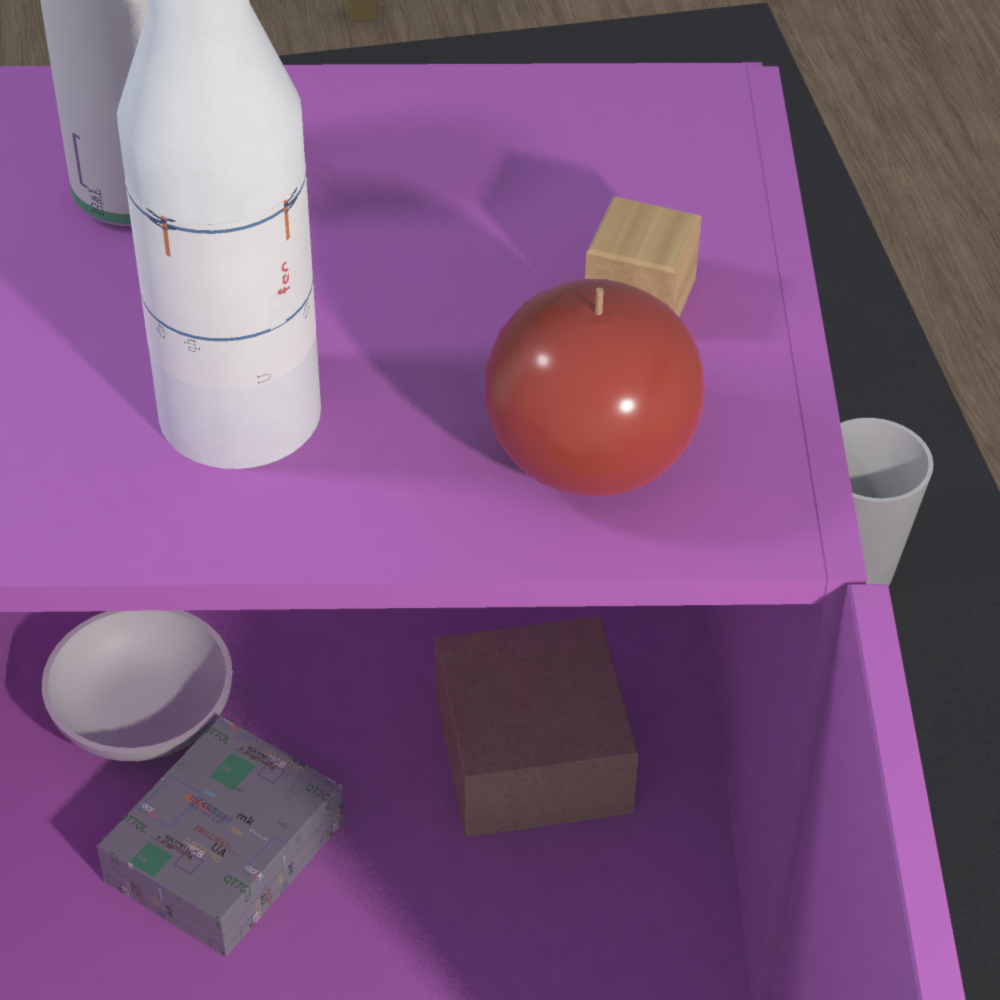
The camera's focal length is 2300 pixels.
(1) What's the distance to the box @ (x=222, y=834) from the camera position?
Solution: 103.4 centimeters
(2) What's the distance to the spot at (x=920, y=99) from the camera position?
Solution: 329.2 centimeters
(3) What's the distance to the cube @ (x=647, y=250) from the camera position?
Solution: 86.1 centimeters
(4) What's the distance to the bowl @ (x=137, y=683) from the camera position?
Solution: 112.6 centimeters
